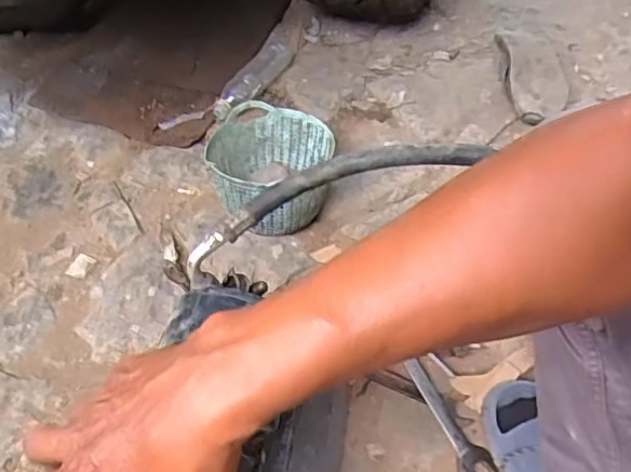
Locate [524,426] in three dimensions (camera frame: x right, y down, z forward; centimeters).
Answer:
(23.6, 21.5, 68.7)

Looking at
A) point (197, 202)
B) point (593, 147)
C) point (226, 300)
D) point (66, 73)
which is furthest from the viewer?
point (66, 73)

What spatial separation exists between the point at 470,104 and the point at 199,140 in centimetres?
49.4

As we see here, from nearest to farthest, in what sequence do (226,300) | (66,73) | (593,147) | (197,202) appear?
(593,147)
(226,300)
(197,202)
(66,73)

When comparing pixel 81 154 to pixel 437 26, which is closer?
pixel 81 154

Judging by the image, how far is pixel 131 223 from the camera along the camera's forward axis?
0.966m

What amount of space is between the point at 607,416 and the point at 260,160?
664 mm

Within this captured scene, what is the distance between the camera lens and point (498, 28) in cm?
123.8

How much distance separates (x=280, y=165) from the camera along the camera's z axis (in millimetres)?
966

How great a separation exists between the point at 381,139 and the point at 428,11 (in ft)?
1.257

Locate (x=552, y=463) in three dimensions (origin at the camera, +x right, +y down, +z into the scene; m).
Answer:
(0.233, 0.224, 0.597)

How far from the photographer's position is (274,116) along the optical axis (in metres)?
0.950

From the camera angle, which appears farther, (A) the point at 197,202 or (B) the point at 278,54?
(B) the point at 278,54

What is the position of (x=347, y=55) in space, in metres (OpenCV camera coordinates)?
(0.063, -0.355, 1.197)

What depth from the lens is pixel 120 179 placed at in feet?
3.323

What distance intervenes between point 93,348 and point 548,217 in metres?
0.738

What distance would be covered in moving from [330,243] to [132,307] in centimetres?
30.9

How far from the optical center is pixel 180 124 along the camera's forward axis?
3.584ft

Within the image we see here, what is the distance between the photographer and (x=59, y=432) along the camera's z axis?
322mm

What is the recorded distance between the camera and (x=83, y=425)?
0.313 metres

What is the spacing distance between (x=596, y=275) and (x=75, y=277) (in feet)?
2.678

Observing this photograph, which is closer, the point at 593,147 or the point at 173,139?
the point at 593,147

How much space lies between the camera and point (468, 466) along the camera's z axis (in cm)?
73.8
